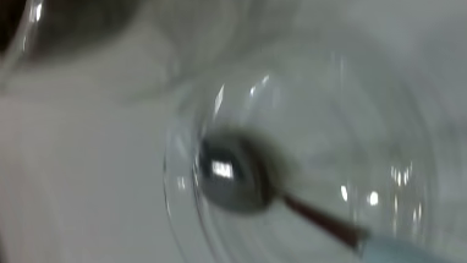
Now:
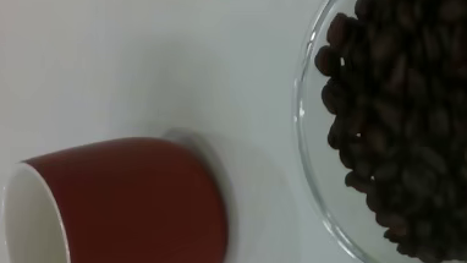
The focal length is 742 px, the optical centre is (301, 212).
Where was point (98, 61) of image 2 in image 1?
out of view
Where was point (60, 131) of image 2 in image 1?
out of view
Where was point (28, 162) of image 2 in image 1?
out of view
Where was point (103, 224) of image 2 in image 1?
out of view
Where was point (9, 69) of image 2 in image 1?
out of view
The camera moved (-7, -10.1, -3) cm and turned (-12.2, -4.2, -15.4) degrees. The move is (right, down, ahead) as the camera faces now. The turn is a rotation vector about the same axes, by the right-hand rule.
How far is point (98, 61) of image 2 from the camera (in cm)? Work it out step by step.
Same point in image 1: out of view, so can't triangulate
Depth ≈ 46.5 cm
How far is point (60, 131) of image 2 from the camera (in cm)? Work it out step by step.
Same point in image 1: out of view, so can't triangulate
Depth ≈ 52.2 cm
